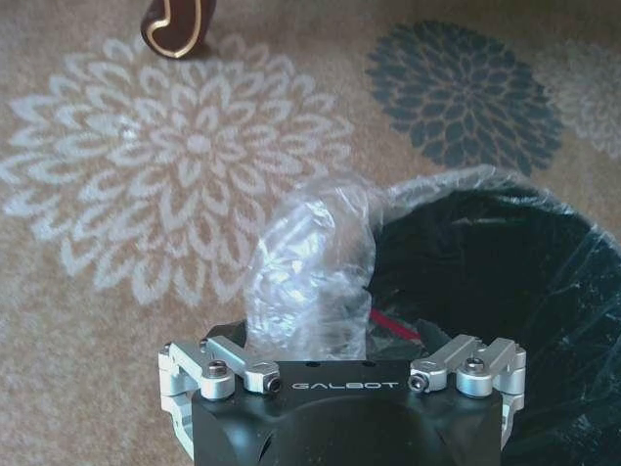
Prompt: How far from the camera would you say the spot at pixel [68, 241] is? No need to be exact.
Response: about 43 centimetres

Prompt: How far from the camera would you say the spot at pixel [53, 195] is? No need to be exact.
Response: about 45 centimetres

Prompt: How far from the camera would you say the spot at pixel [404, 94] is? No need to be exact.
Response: about 65 centimetres

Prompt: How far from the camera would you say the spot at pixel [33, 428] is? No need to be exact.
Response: about 35 centimetres

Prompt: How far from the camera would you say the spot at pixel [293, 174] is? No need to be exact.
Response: about 53 centimetres

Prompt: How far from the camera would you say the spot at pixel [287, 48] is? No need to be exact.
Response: about 64 centimetres

